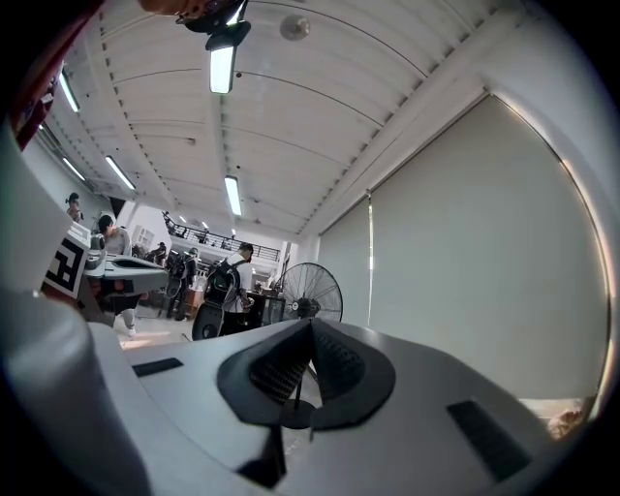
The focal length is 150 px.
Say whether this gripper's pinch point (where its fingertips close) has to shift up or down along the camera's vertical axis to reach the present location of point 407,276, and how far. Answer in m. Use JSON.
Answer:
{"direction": "down", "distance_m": 0.176}

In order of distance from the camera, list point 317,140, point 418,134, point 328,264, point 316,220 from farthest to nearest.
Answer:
point 316,220 > point 328,264 > point 317,140 > point 418,134

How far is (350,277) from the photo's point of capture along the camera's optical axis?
1.90 metres

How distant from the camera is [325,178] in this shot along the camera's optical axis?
2.19 m

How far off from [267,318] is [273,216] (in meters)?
2.39

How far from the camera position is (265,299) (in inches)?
79.87

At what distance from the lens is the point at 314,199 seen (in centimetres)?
272.0

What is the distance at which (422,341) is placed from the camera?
80.8 cm

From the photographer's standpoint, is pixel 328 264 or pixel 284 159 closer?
pixel 284 159

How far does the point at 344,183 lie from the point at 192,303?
4.22 m

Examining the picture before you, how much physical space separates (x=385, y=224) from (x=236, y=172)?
2433 mm

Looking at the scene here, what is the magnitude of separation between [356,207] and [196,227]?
479.2 centimetres

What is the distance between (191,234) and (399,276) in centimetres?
562.1

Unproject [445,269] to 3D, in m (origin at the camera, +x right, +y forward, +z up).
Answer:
(0.891, 0.812, -0.141)

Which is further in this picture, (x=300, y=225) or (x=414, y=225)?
(x=300, y=225)

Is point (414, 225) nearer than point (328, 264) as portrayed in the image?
Yes

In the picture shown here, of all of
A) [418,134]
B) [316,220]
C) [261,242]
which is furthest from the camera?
[261,242]

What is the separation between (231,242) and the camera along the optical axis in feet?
14.01

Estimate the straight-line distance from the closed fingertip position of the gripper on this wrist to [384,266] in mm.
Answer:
1454

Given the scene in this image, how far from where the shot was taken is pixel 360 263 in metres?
1.75

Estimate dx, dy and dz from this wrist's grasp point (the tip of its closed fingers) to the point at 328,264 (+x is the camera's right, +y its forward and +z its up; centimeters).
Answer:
(24.1, 247.6, -22.6)

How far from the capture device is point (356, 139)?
1502mm

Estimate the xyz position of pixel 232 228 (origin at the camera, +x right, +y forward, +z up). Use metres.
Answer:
(-2.246, 3.599, 0.569)

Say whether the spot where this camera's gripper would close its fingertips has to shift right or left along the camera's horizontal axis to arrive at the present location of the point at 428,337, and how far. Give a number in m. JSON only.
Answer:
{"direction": "right", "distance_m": 0.796}

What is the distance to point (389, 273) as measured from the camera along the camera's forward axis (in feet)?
4.25

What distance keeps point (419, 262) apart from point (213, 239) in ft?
16.70

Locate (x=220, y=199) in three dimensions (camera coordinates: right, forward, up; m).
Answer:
(-2.192, 2.927, 1.156)
